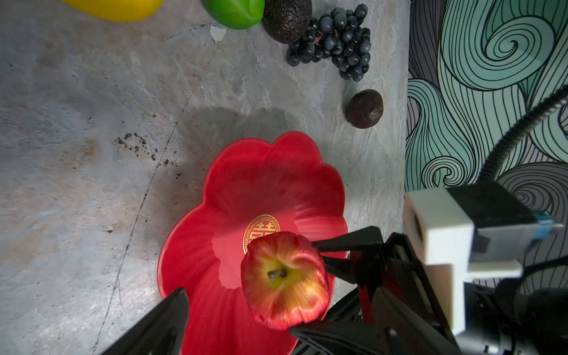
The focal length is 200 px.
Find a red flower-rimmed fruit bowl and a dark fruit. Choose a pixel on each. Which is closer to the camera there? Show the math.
Red flower-rimmed fruit bowl: at (271, 188), depth ≈ 26.9 cm
Dark fruit: at (364, 112), depth ≈ 33.8 cm
Depths: 26.9 < 33.8
Answer: red flower-rimmed fruit bowl
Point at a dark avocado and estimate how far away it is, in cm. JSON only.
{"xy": [287, 17], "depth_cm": 21.2}
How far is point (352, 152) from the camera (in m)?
0.396
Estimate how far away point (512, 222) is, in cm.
8.8
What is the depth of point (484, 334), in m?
0.138
